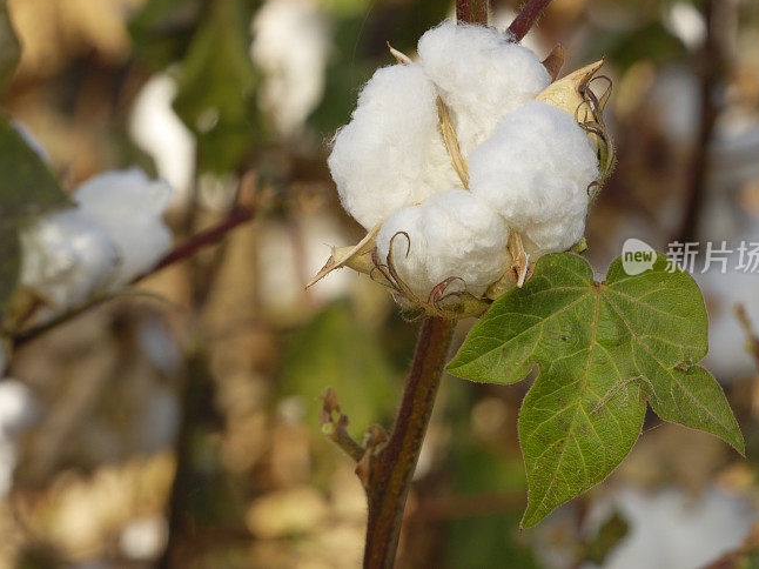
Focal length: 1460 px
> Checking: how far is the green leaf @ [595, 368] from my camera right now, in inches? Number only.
15.2
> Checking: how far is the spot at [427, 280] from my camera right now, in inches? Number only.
14.8
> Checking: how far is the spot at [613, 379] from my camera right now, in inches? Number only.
15.1
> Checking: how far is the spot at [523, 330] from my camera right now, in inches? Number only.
15.2
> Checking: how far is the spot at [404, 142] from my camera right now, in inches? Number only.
15.2
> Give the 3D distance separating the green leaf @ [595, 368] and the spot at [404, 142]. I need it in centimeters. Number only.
7.8
